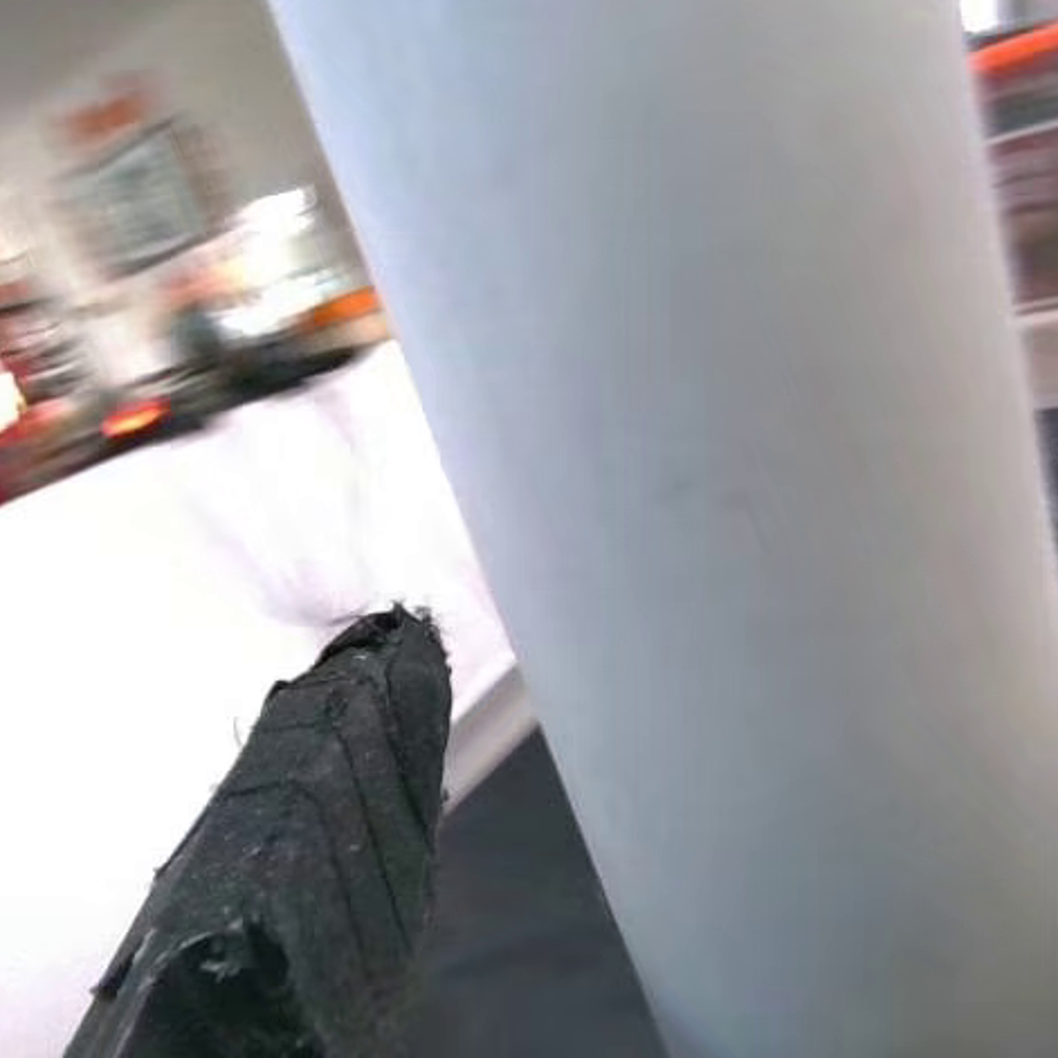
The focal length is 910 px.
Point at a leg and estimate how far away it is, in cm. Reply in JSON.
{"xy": [737, 544], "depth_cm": 5.5}
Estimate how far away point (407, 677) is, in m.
0.09
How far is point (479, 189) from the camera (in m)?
0.05
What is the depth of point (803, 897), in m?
0.06
